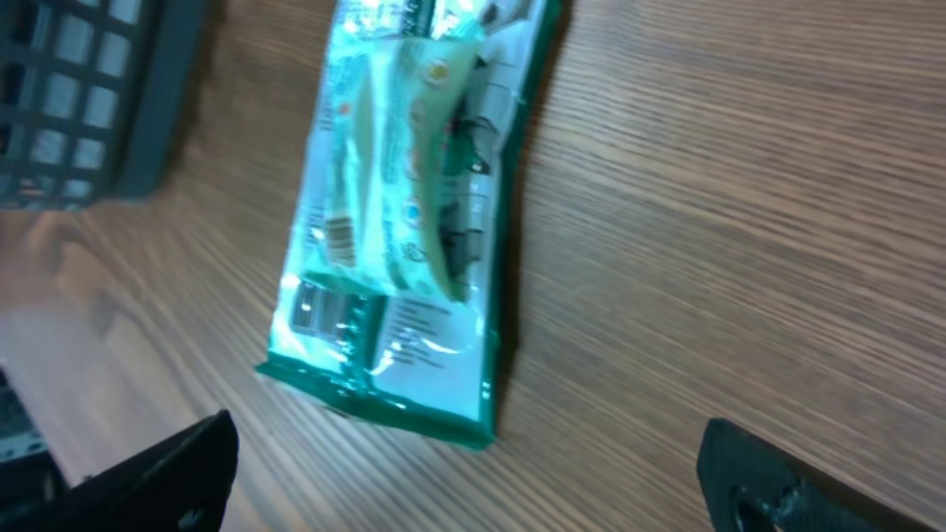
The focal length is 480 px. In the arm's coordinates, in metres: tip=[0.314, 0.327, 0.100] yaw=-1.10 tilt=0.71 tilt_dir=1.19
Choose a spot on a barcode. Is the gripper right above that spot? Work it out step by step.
Barcode: at (340, 234)
Where the gripper would land: (605, 375)
Error right in the image ≈ -0.103 m
Error up in the image ≈ 0.058 m
Image right, in the arm's axes = (cos(yaw), sin(yaw)) = (cos(-1.10), sin(-1.10)) = (0.454, -0.891)
Image up, in the arm's axes = (-sin(yaw), cos(yaw)) = (0.891, 0.454)
Move = error right * image right + error up * image up = -0.103 * (0.454, -0.891) + 0.058 * (0.891, 0.454) = (0.005, 0.118) m
Goal = tip + move = (0.314, 0.327) + (0.005, 0.118) = (0.319, 0.445) m
Length of the move = sqrt(0.005^2 + 0.118^2) = 0.118 m
Lined up (within 0.02 m)? 0.118 >= 0.02, so no
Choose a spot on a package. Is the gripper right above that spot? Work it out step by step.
Package: at (389, 355)
Where the gripper would land: (605, 375)
Error right in the image ≈ -0.099 m
Error up in the image ≈ 0.003 m
Image right, in the arm's axes = (cos(yaw), sin(yaw)) = (cos(-1.10), sin(-1.10)) = (0.454, -0.891)
Image up, in the arm's axes = (-sin(yaw), cos(yaw)) = (0.891, 0.454)
Move = error right * image right + error up * image up = -0.099 * (0.454, -0.891) + 0.003 * (0.891, 0.454) = (-0.042, 0.090) m
Goal = tip + move = (0.314, 0.327) + (-0.042, 0.090) = (0.272, 0.417) m
Length of the move = sqrt((-0.042)^2 + 0.090^2) = 0.099 m
Lined up (within 0.02 m)? 0.099 >= 0.02, so no
